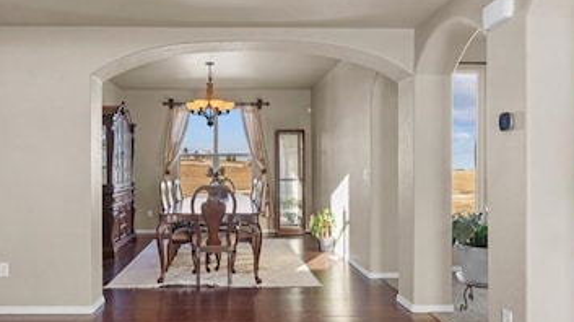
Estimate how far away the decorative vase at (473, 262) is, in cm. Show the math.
Edge pixels: (471, 245), (471, 284)
Actual size ≈ 29.8 cm
Size in the image = 284 − 245 = 39 px
Focal length ≈ 570 px
Distance from the camera = focal length × actual size / size in the image = 570 × 29.8 / 39 = 435.5 cm
